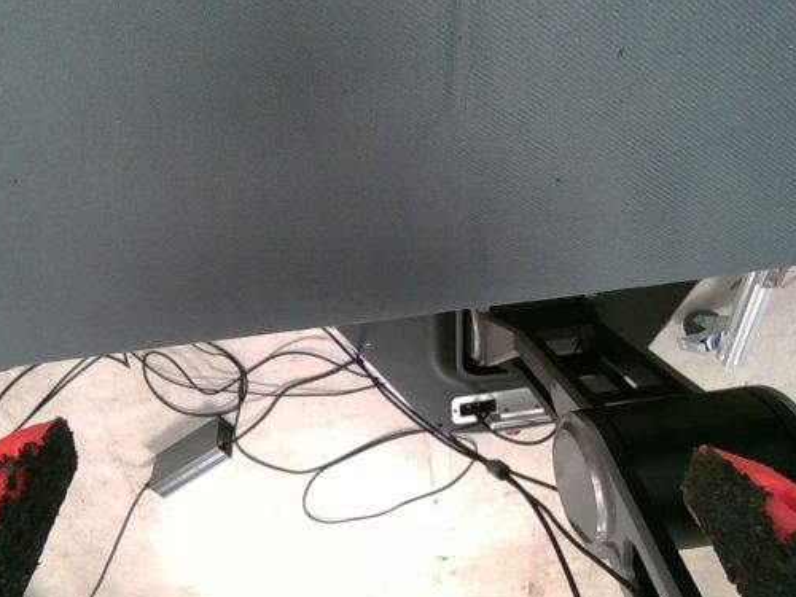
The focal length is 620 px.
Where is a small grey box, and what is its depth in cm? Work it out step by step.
Pixel: (207, 444)
Endpoints: (150, 480), (232, 431)
Size in the image = √((232 − 150)² + (480 − 431)²) = 96 px
Real size ≈ 21.7 cm
Distance = focal length × real size ÷ size in the image = 620 × 21.7 ÷ 96 = 140.1 cm
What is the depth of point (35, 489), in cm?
8.3
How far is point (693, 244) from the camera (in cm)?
20.2
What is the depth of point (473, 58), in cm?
16.6
